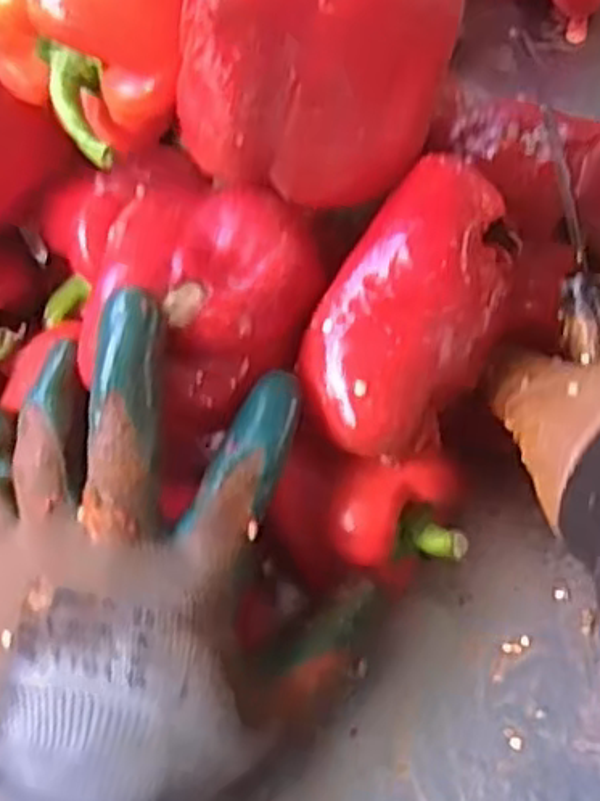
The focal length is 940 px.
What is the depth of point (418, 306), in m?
0.339
